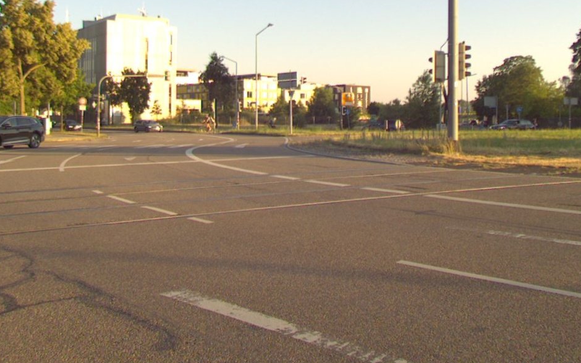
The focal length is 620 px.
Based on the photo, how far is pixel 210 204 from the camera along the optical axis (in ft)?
33.4

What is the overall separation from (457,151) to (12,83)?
2963 cm

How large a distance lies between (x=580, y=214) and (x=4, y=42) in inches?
1455

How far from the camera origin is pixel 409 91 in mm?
78408

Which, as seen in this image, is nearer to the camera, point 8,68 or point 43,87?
point 8,68

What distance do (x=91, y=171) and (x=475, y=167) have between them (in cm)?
1018

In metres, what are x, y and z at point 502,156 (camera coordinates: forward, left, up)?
(19.11, -6.53, 0.76)

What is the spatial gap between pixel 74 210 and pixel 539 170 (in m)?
10.9

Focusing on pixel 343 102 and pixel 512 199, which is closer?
pixel 512 199

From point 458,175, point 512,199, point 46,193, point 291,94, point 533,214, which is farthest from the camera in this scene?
point 291,94

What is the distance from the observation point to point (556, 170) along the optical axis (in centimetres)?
1490

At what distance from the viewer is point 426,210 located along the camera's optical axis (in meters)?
9.33

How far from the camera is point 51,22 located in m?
42.2

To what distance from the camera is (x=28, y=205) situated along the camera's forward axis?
10.2 m

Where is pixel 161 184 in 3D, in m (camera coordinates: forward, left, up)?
(13.39, 2.79, -0.06)

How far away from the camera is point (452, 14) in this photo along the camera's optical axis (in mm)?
18706

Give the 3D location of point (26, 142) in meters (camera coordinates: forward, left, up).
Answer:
(30.28, 13.00, 1.86)

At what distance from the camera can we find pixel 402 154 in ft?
66.0

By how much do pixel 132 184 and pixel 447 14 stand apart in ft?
36.2

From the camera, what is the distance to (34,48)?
129 feet

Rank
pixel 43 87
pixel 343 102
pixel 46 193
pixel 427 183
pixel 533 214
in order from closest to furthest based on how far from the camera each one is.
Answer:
pixel 533 214, pixel 46 193, pixel 427 183, pixel 43 87, pixel 343 102

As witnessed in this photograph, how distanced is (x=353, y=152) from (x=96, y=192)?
12.0 metres
